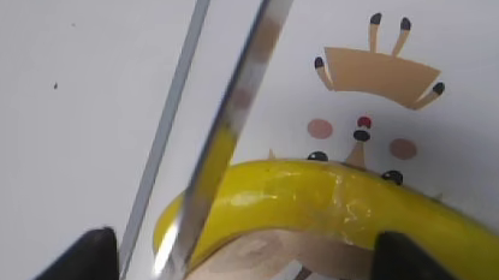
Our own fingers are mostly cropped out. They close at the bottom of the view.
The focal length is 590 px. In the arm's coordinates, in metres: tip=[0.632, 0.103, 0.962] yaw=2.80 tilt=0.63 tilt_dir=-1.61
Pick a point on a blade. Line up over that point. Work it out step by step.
Blade: pixel (255, 65)
Spot straight below the gripper: (314, 269)
Offset right in the image ≈ -0.028 m
Offset up in the image ≈ 0.103 m
Image right, in the arm's axes = (cos(yaw), sin(yaw)) = (cos(2.80), sin(2.80)) = (-0.942, 0.335)
Image up, in the arm's axes = (-sin(yaw), cos(yaw)) = (-0.335, -0.942)
Move = offset right · image right + offset up · image up = -0.028 · (-0.942, 0.335) + 0.103 · (-0.335, -0.942) = (-0.008, -0.106) m
Target = tip + move = (0.632, 0.103) + (-0.008, -0.106) = (0.624, -0.003) m
Length of the move = √((-0.008)² + (-0.106)²) = 0.106 m
Lined up before moving (within 0.02 m)? 0.106 ≥ 0.02, so no
